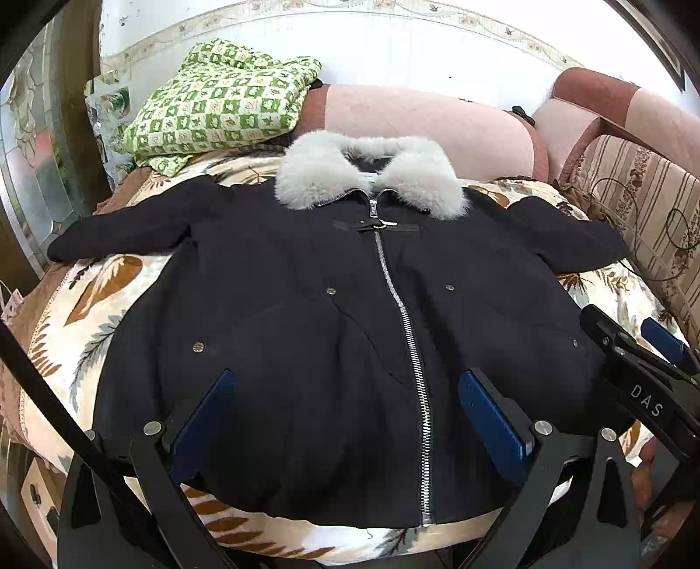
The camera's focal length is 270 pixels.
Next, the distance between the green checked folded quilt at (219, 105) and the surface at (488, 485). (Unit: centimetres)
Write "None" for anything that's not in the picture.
About 77.4 centimeters.
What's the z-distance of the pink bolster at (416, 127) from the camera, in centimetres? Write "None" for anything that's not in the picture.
About 58.8 centimeters.
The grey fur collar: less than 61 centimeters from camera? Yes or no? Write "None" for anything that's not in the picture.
Yes.
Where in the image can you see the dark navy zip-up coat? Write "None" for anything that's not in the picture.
(306, 315)
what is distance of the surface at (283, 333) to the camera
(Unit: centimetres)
About 22.0 centimeters.
